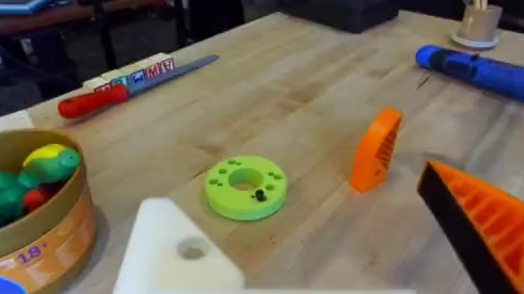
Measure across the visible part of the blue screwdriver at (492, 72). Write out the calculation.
Actual span ~ 4.5 cm
Opposite edges: (487, 90), (496, 60)
Span in the image = sqrt((496 - 487)**2 + (90 - 60)**2) = 31 px
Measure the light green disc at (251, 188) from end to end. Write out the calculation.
Actual span ~ 8.4 cm
Opposite edges: (205, 188), (286, 188)
Span in the image = 286 - 205 = 81 px
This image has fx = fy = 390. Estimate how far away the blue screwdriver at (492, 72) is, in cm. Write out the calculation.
Distance from the camera = focal length * actual span / span in the image = 390 * 4.5 / 31 = 56.6 cm
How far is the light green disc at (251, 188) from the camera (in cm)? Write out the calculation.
Distance from the camera = focal length * actual span / span in the image = 390 * 8.4 / 81 = 40.4 cm
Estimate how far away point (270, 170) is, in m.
0.43
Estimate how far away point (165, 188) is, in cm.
43.6
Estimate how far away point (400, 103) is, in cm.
57.6
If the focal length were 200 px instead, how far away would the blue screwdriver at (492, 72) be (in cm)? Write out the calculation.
Distance from the camera = focal length * actual span / span in the image = 200 * 4.5 / 31 = 29.0 cm
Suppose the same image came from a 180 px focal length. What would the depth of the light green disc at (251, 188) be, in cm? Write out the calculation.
Distance from the camera = focal length * actual span / span in the image = 180 * 8.4 / 81 = 18.7 cm
